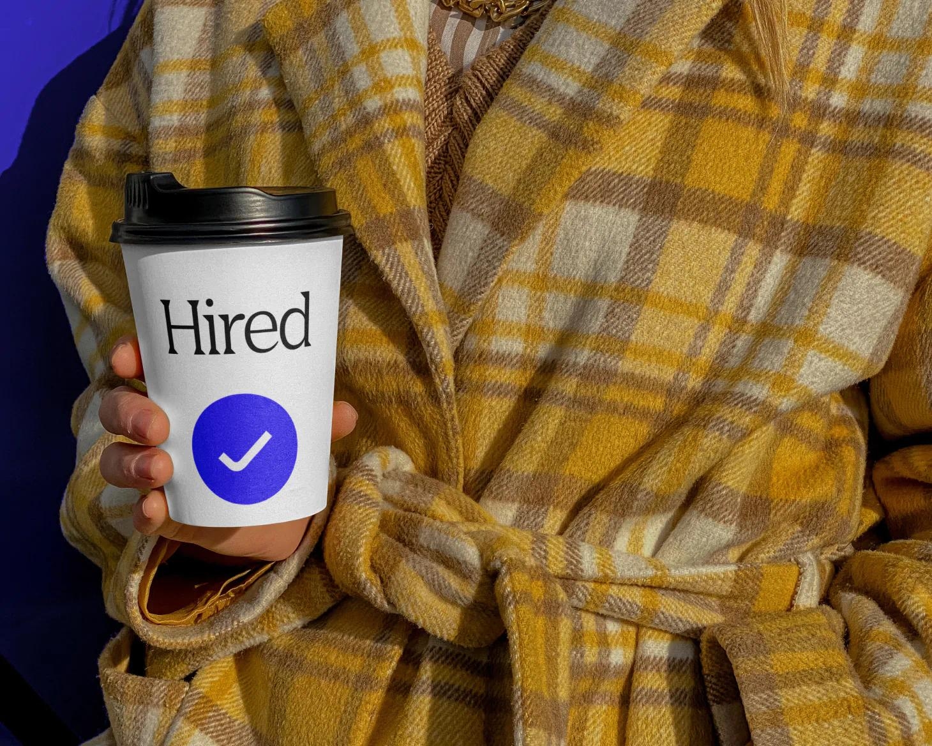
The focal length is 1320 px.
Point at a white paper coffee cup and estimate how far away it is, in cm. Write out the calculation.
Position in the image: (237, 342)
Opposite edges: (220, 190), (259, 523)
Size in the image = sqrt((259 - 220)^2 + (523 - 190)^2) = 335 px
Real size: about 12.9 cm
Distance from the camera = focal length * real size / size in the image = 1320 * 12.9 / 335 = 50.8 cm
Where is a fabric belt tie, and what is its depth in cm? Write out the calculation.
Position in the image: (518, 567)
Opposite edges: (327, 533), (823, 586)
Size in the image = sqrt((823 - 327)^2 + (586 - 533)^2) = 499 px
Real size: about 22.5 cm
Distance from the camera = focal length * real size / size in the image = 1320 * 22.5 / 499 = 59.5 cm
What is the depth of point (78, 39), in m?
0.785
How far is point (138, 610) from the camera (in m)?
0.596
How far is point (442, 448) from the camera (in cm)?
62.3
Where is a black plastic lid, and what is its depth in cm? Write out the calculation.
Position in the image: (224, 212)
Opposite edges: (125, 210), (348, 215)
Size in the image = sqrt((348 - 125)^2 + (215 - 210)^2) = 223 px
Real size: about 8.2 cm
Distance from the camera = focal length * real size / size in the image = 1320 * 8.2 / 223 = 48.5 cm
